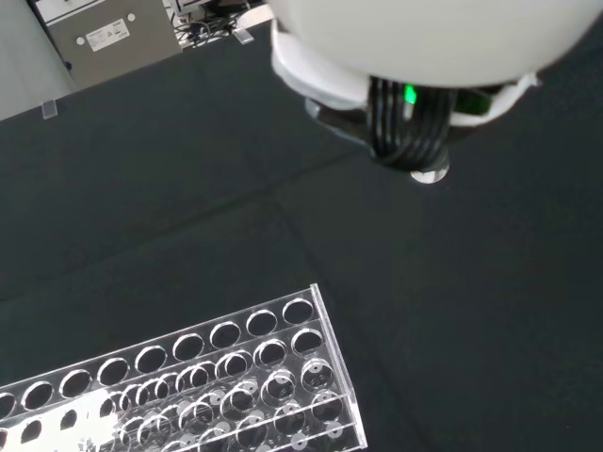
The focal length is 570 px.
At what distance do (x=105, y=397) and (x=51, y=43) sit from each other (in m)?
1.230

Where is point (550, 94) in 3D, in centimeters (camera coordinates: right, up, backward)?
(25.1, 13.5, -59.1)

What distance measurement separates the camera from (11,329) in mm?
493

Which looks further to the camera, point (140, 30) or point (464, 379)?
point (140, 30)

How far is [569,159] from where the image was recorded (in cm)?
52.2

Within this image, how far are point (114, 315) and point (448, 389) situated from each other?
0.901 ft

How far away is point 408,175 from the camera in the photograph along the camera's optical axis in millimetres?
543

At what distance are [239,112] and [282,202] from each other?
171 millimetres

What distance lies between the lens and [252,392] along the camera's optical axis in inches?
15.83

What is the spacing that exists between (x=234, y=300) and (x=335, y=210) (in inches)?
5.02

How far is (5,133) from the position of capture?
721 millimetres

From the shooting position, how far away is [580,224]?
18.42 inches

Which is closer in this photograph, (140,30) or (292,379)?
(292,379)

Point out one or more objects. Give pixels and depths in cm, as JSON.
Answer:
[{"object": "grey box", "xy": [107, 41], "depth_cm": 191.9}]

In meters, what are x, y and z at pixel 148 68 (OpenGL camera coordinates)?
(-0.210, 0.214, -0.781)

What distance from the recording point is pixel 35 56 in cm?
138.9

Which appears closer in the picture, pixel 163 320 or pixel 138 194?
pixel 163 320

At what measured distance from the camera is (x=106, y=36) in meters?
1.911
